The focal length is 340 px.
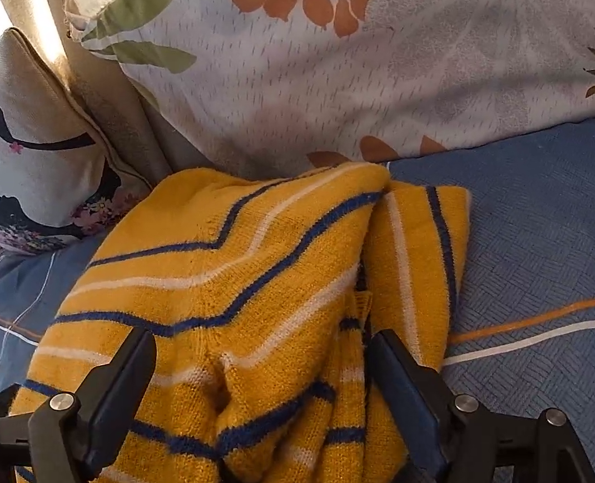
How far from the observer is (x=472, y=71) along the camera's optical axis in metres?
0.175

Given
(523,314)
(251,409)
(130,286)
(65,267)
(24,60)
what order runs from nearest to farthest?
(251,409) < (523,314) < (130,286) < (24,60) < (65,267)

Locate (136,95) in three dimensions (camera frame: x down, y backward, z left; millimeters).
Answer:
(-148, -294, 159)

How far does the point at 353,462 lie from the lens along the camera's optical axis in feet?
0.273

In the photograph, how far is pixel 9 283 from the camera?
0.361 meters

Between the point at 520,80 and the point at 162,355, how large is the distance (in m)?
0.253

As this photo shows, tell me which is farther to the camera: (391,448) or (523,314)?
(523,314)

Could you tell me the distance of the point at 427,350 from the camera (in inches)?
4.58

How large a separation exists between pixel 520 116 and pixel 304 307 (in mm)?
208

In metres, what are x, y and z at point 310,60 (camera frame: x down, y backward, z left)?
(-0.112, -0.191, -0.010)

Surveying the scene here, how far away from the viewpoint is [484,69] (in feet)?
0.561

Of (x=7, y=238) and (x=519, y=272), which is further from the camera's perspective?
(x=7, y=238)

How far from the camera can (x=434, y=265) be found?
0.140m

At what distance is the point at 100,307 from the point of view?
14.1 centimetres

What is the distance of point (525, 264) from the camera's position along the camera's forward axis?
13.6 cm

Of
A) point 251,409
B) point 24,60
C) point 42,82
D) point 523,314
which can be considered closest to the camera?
point 251,409

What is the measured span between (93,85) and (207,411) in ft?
1.078

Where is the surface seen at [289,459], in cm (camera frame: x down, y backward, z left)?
(6.1, -8.1, 0.1)

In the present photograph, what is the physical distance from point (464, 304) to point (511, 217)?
0.062 metres

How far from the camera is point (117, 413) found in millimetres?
73

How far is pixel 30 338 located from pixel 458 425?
37.3cm

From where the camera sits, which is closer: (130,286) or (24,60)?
(130,286)

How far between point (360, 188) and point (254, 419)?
0.106 meters
